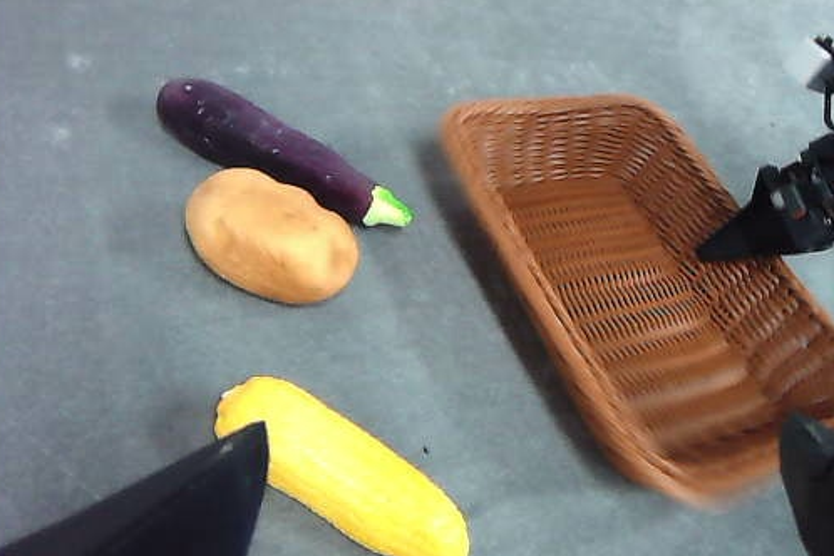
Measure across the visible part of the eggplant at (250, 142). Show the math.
Real size: about 16.6 cm
Endpoints: (160, 91), (395, 225)
Apparent size = sqrt((395 - 160)^2 + (225 - 91)^2) = 271 px
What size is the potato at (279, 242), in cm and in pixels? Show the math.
Real size: about 9.4 cm
Endpoints: (189, 197), (349, 277)
Apparent size = sqrt((349 - 189)^2 + (277 - 197)^2) = 179 px
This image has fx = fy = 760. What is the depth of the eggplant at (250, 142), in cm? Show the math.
Distance from the camera = focal length * real size / apparent size = 760 * 16.6 / 271 = 46.6 cm
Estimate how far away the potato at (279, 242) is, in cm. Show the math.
Distance from the camera = focal length * real size / apparent size = 760 * 9.4 / 179 = 39.9 cm
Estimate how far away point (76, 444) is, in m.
0.35
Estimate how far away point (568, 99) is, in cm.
55.8
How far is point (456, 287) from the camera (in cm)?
49.2
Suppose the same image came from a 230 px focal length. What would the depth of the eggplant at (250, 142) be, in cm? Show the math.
Distance from the camera = focal length * real size / apparent size = 230 * 16.6 / 271 = 14.1 cm
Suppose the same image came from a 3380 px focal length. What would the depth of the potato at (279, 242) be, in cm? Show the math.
Distance from the camera = focal length * real size / apparent size = 3380 * 9.4 / 179 = 177.5 cm
